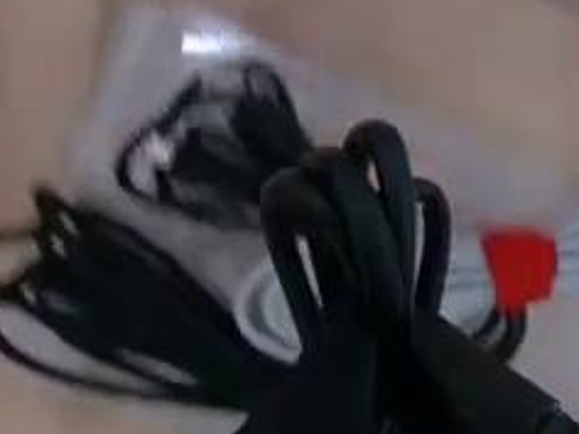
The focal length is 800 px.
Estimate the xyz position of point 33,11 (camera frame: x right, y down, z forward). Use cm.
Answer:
(-7.3, -5.9, 22.7)

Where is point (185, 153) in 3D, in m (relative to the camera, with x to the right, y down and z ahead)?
(-0.028, -0.017, 0.216)

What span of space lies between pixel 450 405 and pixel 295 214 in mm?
36

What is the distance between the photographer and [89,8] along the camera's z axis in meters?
0.23

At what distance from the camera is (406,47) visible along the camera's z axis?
23.0cm

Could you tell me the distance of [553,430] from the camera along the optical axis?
0.07 m

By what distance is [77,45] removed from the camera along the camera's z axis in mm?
228

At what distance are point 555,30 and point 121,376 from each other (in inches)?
6.24

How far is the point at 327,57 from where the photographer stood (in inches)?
9.04

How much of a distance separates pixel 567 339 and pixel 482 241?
0.06m

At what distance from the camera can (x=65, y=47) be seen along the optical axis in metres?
0.23

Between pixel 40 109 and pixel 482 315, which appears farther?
pixel 40 109

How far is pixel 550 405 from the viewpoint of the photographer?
76 millimetres

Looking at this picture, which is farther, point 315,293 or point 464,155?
point 464,155

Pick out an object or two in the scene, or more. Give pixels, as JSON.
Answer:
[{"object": "black USB-C cable", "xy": [356, 221]}, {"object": "red band", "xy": [521, 266]}]

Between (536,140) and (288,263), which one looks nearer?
(288,263)

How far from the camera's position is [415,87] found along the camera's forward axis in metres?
0.23
